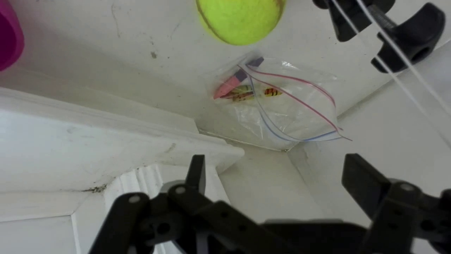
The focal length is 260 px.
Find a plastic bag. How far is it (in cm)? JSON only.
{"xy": [280, 87], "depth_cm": 25.0}
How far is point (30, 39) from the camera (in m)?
0.176
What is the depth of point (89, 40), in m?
0.193
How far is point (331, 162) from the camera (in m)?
0.539
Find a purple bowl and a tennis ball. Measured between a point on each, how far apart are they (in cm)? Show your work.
Purple bowl: at (11, 34), depth ≈ 14.0 cm
Tennis ball: at (238, 20), depth ≈ 16.4 cm
Offset across the image ≈ 12.5 cm
Depth offset = 16.4 − 14.0 = 2.4 cm
Straight-line distance = √(offset across the image² + depth offset²) = √(12.5² + 2.4²) = 12.7 cm
